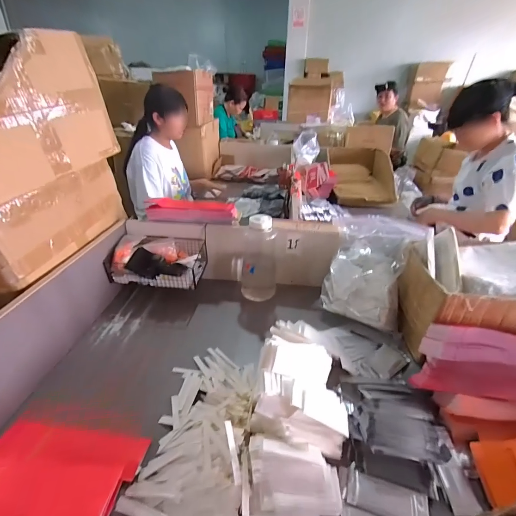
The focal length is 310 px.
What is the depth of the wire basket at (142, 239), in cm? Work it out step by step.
Edge pixels: (105, 257), (206, 266)
Real size ~ 31.1 cm
Apparent size = sqrt((206 - 105)**2 + (266 - 257)**2) = 101 px
Depth = focal length * real size / apparent size = 310 * 31.1 / 101 = 95.5 cm
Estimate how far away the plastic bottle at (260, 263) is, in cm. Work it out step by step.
Edge pixels: (258, 213), (258, 302)
Real size ~ 26.9 cm
Apparent size = 302 - 213 = 89 px
Depth = focal length * real size / apparent size = 310 * 26.9 / 89 = 93.7 cm
